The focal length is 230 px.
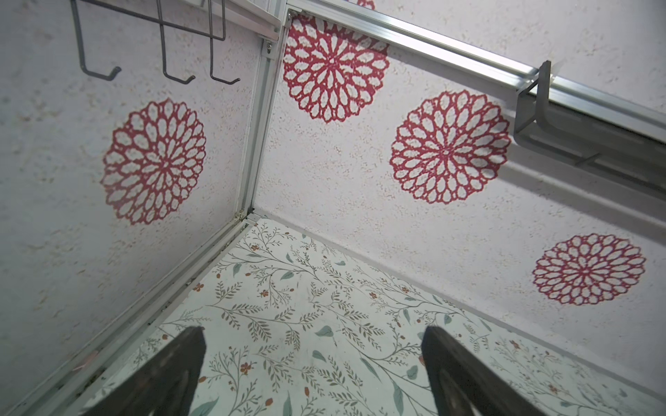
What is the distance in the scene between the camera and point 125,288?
0.344m

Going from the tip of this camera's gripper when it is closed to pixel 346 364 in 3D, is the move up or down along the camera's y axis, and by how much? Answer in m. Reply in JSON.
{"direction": "down", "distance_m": 0.171}

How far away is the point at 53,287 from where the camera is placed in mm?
247

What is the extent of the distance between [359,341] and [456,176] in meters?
0.356

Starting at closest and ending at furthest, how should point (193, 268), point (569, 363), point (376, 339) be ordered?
1. point (376, 339)
2. point (193, 268)
3. point (569, 363)

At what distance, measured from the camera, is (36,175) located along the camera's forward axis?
0.201m

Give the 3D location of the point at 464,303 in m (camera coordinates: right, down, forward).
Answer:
(0.365, 0.220, 0.560)

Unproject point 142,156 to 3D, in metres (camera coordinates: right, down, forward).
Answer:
(-0.214, -0.058, 0.293)

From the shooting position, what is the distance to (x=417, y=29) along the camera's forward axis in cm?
37.6

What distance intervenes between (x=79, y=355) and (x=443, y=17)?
70.2 cm

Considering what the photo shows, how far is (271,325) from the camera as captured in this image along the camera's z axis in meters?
0.362

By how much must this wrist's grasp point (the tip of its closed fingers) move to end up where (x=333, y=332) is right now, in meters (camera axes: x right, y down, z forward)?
(0.034, 0.144, 0.290)

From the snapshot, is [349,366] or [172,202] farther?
[172,202]

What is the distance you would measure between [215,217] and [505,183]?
1.986 feet

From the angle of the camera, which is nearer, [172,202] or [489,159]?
[172,202]

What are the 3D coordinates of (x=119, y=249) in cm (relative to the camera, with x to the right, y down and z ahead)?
(-25.7, 5.4, 31.0)

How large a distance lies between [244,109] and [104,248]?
323mm

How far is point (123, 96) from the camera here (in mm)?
244

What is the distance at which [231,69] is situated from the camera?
39.3 cm

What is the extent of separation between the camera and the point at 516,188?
45.6cm

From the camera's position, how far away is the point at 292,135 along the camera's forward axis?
537 millimetres

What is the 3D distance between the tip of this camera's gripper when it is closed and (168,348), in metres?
0.051

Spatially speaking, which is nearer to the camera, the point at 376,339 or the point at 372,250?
the point at 376,339

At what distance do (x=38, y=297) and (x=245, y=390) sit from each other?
239mm

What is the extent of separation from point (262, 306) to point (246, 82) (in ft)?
1.259

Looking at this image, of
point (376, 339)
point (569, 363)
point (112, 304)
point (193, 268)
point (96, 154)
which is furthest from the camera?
point (569, 363)

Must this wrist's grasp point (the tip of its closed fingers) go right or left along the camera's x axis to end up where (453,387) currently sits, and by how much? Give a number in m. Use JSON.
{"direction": "right", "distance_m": 0.049}
